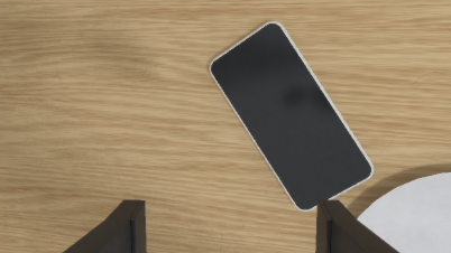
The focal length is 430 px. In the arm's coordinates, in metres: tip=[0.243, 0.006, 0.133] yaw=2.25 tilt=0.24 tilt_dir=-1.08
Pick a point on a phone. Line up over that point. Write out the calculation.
Phone: at (291, 116)
Spot straight below the gripper: (293, 126)
Gap right in the image ≈ -0.002 m
Gap up in the image ≈ 0.008 m
Image right, in the arm's axes = (cos(yaw), sin(yaw)) = (cos(2.25), sin(2.25)) = (-0.628, 0.778)
Image up, in the arm's axes = (-sin(yaw), cos(yaw)) = (-0.778, -0.628)
Move = gap right · image right + gap up · image up = -0.002 · (-0.628, 0.778) + 0.008 · (-0.778, -0.628) = (-0.005, -0.007) m
Goal = tip + move = (0.243, 0.006) + (-0.005, -0.007) = (0.238, -0.001) m
Length of the move = √((-0.005)² + (-0.007)²) = 0.009 m
Lined up already (within 0.02 m)? 0.009 < 0.02, so yes
